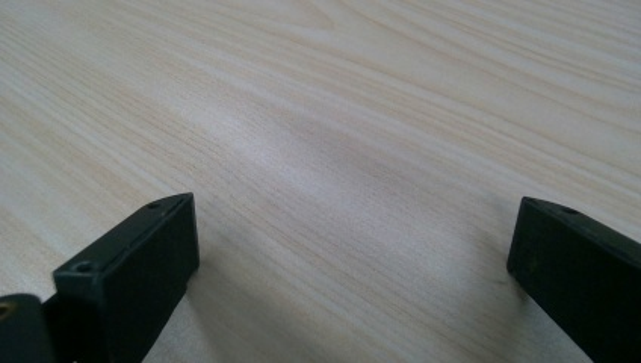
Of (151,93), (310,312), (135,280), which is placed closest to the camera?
(135,280)

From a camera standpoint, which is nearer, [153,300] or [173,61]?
[153,300]

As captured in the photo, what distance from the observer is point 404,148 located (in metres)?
0.12

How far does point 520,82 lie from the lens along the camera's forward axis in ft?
0.43

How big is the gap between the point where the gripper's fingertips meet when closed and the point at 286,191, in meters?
0.02

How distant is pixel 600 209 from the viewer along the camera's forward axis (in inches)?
4.16

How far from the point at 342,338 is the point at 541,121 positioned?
106 millimetres

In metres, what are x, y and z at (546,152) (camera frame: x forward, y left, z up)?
(0.116, -0.080, 0.010)

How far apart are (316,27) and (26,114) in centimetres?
11.9

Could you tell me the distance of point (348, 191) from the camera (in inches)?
4.28

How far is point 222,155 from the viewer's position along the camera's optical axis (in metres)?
0.12

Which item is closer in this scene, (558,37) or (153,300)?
(153,300)

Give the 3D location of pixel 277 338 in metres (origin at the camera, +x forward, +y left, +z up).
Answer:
(0.089, 0.012, -0.043)

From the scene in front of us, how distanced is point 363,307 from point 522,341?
0.04 m

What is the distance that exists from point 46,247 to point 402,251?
109 mm

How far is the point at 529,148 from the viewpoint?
11.7 centimetres

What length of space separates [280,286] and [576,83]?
0.455 feet

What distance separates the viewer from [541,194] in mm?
108

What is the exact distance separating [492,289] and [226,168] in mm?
91

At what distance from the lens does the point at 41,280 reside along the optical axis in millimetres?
95

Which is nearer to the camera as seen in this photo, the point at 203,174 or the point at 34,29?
the point at 203,174

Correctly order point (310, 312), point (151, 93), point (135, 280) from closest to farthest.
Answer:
1. point (135, 280)
2. point (310, 312)
3. point (151, 93)

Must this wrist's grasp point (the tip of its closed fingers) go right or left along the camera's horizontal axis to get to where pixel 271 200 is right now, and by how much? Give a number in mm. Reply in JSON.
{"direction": "left", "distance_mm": 25}

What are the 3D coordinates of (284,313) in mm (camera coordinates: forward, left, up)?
(92, 10, -37)

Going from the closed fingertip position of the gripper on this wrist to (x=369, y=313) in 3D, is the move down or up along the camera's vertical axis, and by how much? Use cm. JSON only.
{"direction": "down", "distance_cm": 3.0}

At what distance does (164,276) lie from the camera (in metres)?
0.07

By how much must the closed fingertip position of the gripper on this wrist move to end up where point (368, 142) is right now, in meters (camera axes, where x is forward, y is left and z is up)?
(0.005, -0.008, 0.020)
